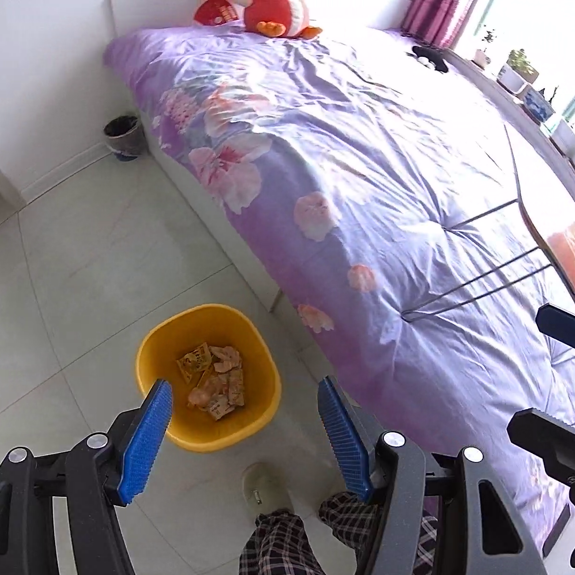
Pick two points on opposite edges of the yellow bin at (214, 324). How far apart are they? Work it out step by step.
True size ≈ 22.4 cm
Edges: (174, 316), (242, 439)
Apparent size = √((242 - 174)² + (439 - 316)²) = 141 px
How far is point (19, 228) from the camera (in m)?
0.91
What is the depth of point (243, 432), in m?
0.41
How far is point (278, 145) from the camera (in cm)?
44.3
